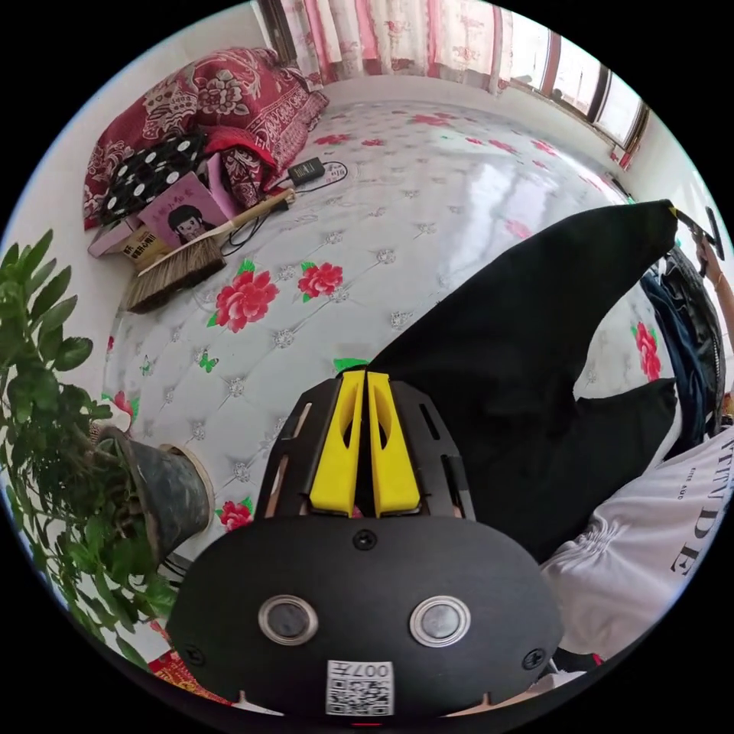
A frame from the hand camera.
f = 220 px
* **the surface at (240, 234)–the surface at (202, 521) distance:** 68.0 cm
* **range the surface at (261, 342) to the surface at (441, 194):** 60.1 cm
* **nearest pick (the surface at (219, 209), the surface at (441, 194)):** the surface at (219, 209)
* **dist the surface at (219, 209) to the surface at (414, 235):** 51.5 cm
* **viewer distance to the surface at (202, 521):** 26.3 cm
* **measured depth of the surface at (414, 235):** 41.8 cm
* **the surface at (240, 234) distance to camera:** 45.5 cm
